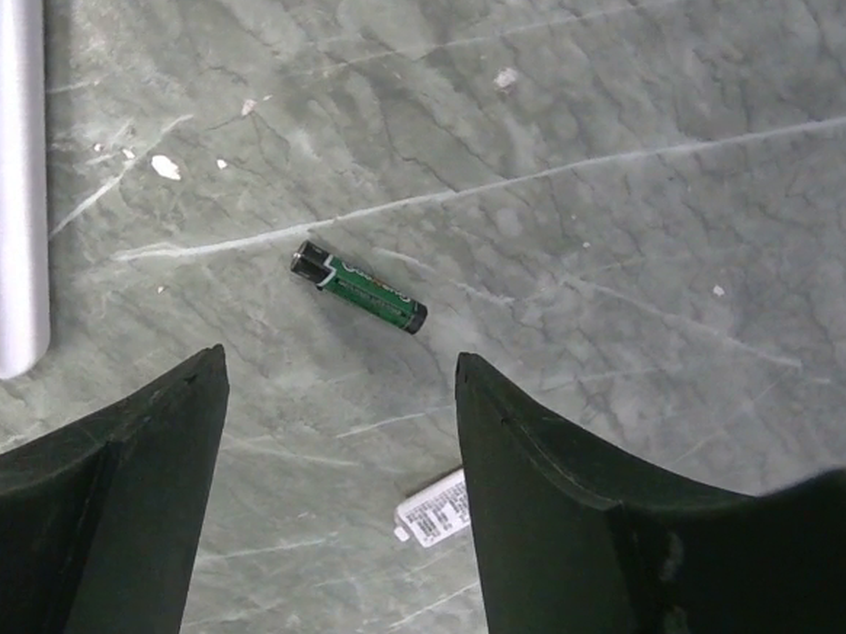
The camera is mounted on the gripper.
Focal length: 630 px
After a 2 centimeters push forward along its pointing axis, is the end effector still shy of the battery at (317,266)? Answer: Yes.
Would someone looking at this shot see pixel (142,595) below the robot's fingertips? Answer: Yes.
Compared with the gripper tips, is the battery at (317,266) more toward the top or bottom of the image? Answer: Top.
